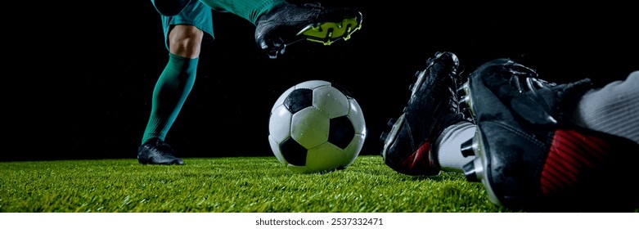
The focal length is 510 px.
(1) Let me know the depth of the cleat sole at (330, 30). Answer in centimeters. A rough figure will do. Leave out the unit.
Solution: 106
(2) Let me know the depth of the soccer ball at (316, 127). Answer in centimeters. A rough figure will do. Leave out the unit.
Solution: 123
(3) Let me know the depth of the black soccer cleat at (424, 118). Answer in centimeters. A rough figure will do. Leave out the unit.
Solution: 98
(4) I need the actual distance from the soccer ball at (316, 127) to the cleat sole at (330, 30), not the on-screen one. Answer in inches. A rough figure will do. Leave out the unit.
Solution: 11
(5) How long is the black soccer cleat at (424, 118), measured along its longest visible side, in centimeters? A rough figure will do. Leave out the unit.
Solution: 25
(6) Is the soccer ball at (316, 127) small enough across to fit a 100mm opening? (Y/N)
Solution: N
